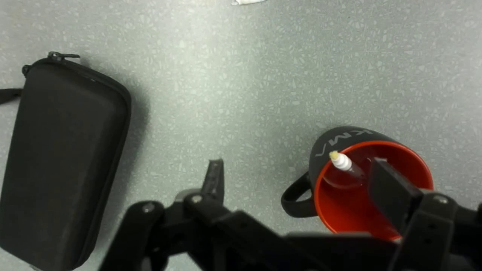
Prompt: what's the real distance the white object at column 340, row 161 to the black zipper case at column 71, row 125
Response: 24.1cm

